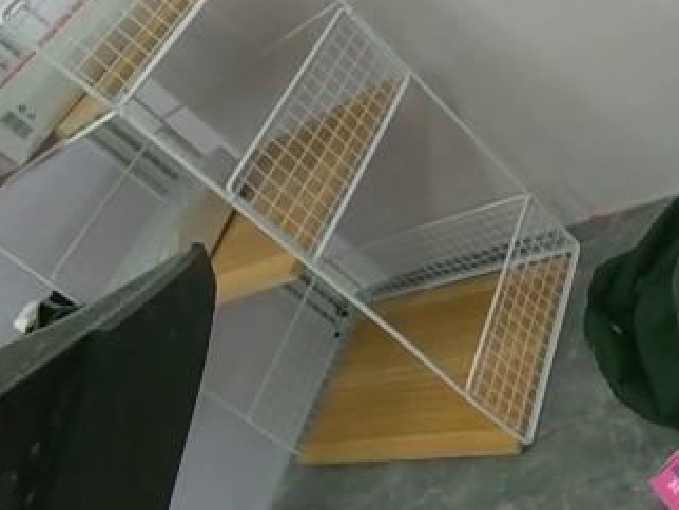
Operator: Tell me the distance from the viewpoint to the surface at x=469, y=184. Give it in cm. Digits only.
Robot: 79.4
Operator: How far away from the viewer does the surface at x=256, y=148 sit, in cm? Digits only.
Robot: 55.6
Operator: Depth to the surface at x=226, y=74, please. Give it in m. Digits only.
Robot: 0.789
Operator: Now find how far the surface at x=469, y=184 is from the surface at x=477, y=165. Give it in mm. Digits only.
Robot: 29
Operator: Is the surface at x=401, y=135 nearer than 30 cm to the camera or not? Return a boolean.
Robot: false
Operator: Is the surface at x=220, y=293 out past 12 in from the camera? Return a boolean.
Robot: true
